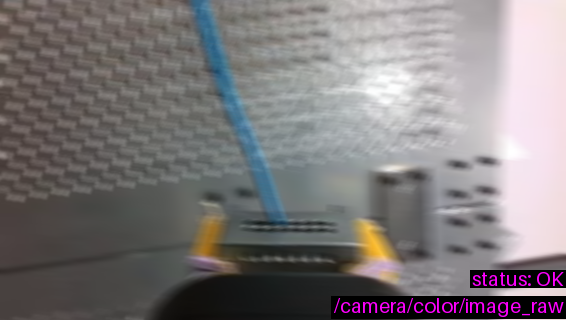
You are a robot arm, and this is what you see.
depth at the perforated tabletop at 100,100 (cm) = 35.5
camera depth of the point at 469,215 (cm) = 41.2
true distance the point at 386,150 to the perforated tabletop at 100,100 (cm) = 26.6
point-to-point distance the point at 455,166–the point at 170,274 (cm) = 30.2
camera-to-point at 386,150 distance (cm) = 38.8
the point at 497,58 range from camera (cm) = 37.5
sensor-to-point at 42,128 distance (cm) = 35.8
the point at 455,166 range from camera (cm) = 39.8
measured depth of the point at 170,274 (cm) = 40.0
